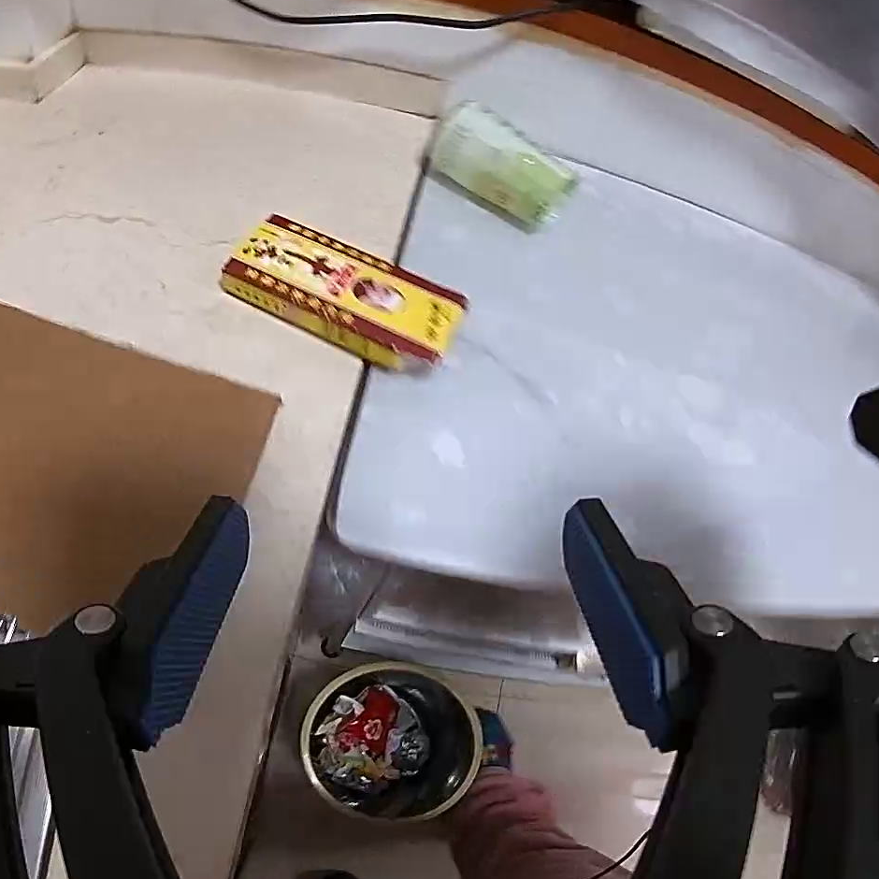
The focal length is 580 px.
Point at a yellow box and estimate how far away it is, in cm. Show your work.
Pixel: (345, 291)
Edges: (322, 339), (362, 250)
Size in pixels = √((362 - 322)² + (339 - 250)²) = 98 px
Actual size ≈ 6.8 cm
Distance = focal length · actual size / size in pixels = 580 · 6.8 / 98 = 40.2 cm
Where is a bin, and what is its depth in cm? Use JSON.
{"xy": [392, 740], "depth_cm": 86.0}
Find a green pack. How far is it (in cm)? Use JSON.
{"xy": [499, 165], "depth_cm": 45.8}
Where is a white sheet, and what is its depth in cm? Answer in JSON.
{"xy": [658, 361], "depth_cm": 43.0}
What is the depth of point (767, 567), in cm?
34.1
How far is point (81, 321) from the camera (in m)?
0.356
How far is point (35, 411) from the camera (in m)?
0.302
